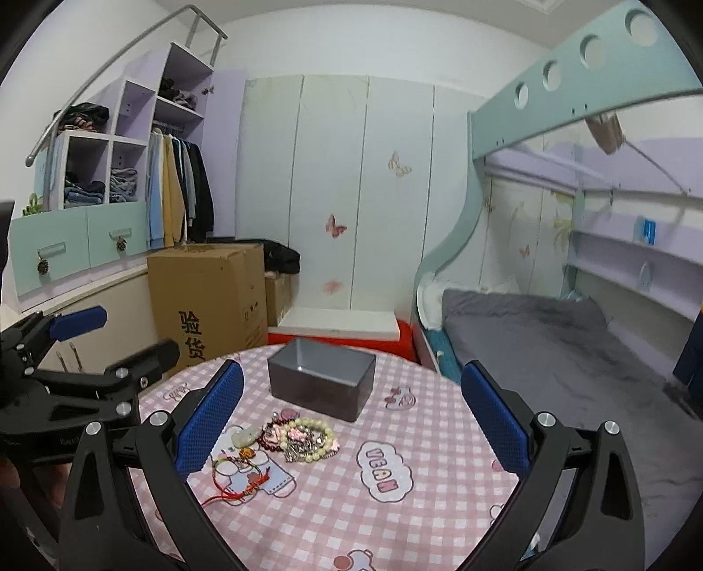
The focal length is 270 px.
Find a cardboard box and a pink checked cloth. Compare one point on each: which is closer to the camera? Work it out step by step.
Cardboard box: pixel (279, 296), depth: about 138.1 cm
Pink checked cloth: pixel (406, 496), depth: about 22.6 cm
Depths: 22.6 < 138.1
Closer to the camera: pink checked cloth
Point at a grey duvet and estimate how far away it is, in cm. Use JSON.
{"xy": [552, 352], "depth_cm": 86.5}
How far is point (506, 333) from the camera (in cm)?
104.3
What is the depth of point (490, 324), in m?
1.13
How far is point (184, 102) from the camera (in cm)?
107.2
